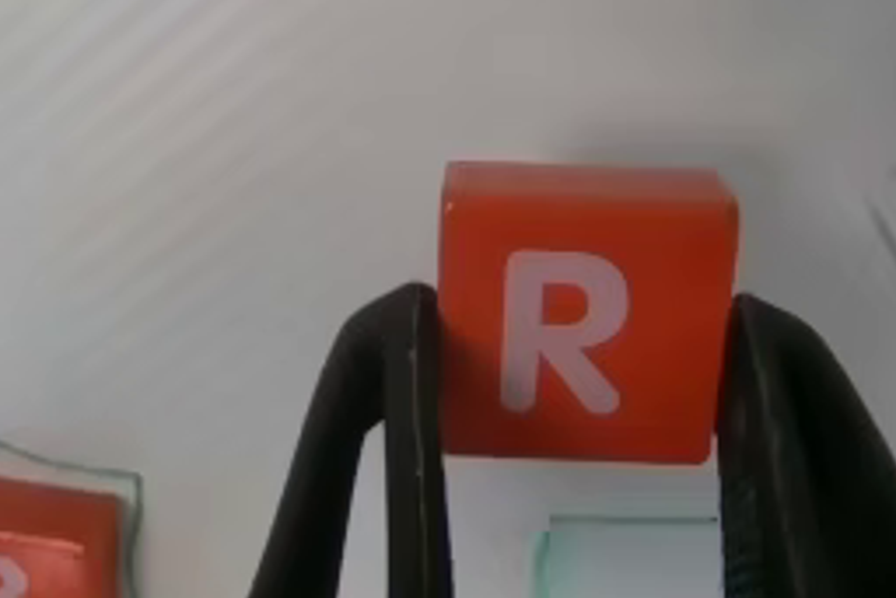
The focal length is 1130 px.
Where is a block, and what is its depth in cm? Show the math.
Location: (582, 250)
Edge pixels: (444, 308), (727, 317)
Size in pixels = √((727 − 444)² + (317 − 308)²) = 283 px
Physical size ≈ 2.9 cm
Depth = focal length × physical size / size in pixels = 1130 × 2.9 / 283 = 11.6 cm
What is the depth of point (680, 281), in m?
0.114
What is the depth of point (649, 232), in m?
0.112
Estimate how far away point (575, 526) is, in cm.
19.3
